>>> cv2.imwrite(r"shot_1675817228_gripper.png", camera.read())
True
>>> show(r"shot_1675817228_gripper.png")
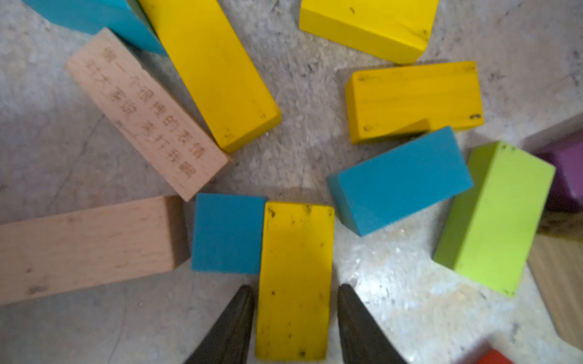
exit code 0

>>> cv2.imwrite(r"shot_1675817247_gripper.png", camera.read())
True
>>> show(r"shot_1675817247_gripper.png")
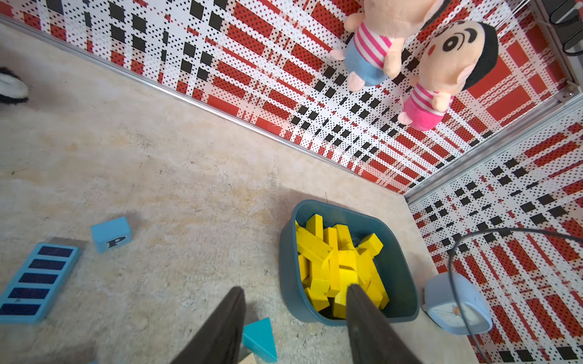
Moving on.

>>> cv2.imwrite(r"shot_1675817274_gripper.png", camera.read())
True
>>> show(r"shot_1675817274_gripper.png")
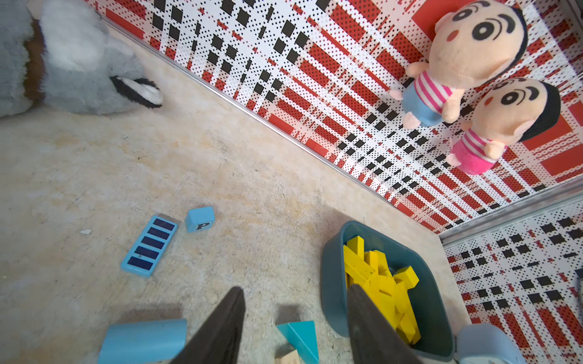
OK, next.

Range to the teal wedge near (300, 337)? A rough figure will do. approx. 243 millimetres
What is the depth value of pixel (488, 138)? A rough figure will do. approx. 382 millimetres
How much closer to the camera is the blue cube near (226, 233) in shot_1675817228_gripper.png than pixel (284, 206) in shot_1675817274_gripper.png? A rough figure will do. 295 millimetres
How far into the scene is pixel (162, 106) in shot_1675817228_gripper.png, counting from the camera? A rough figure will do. approx. 86 millimetres
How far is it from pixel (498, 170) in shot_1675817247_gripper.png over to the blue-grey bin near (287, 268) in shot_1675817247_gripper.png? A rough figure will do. approx. 672 millimetres
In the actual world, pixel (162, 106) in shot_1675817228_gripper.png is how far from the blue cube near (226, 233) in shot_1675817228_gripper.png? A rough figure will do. approx. 57 millimetres
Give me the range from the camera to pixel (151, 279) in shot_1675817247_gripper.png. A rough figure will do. approx. 225 millimetres
